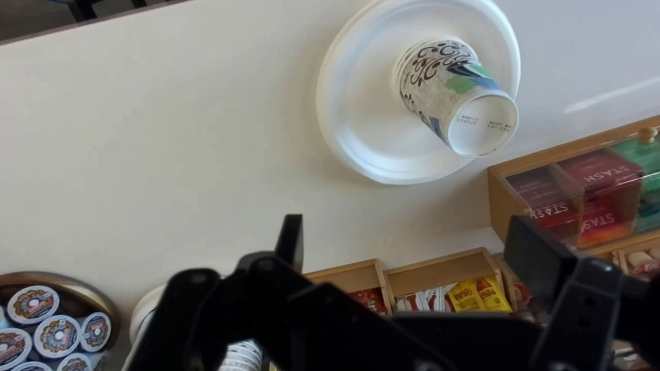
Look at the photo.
the surface at 186,82 camera range (mm) = 400
depth offset the surface at 55,251 relative to the surface at 413,320 (mm) = 412
the surface at 289,255 depth estimate (mm) = 125
